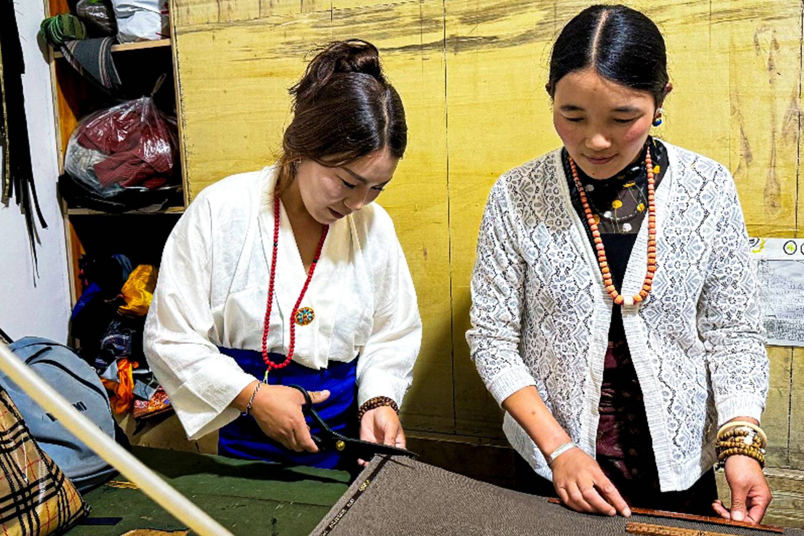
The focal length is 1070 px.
**Estimate how far the orange coral bead necklace located at (600, 240) lies from the black scissors located at (342, 439) in the physical scene. I need it in cm.**
59cm

**Work out which of the black scissors and the plastic bag of clothes located at (123, 148) is closer to the camera.**
The black scissors, by the look of it.

**what length is the plastic bag of clothes located at (123, 148)
I need it in cm.**
close to 33cm

**What is the distance between the camera and the orange coral bead necklace located at (600, 240)? I need it in cm.**
I'd estimate 187cm.

